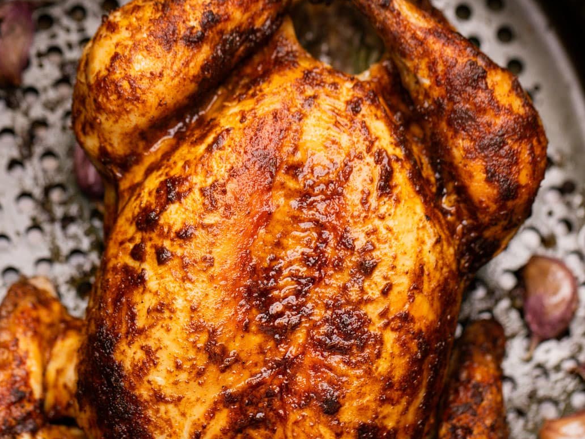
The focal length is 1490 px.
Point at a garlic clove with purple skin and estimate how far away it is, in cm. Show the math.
Pixel: (549, 297)
Opposite edges: (545, 340), (549, 256)
Apparent span = √((549 - 545)² + (340 - 256)²) = 84 px
Real span ≈ 3.1 cm
Distance from the camera = focal length · real span / apparent span = 1490 · 3.1 / 84 = 55.0 cm
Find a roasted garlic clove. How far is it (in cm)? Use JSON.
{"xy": [4, 43], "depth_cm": 54.7}
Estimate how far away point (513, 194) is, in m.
0.483
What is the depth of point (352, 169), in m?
0.459
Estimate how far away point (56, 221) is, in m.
0.553
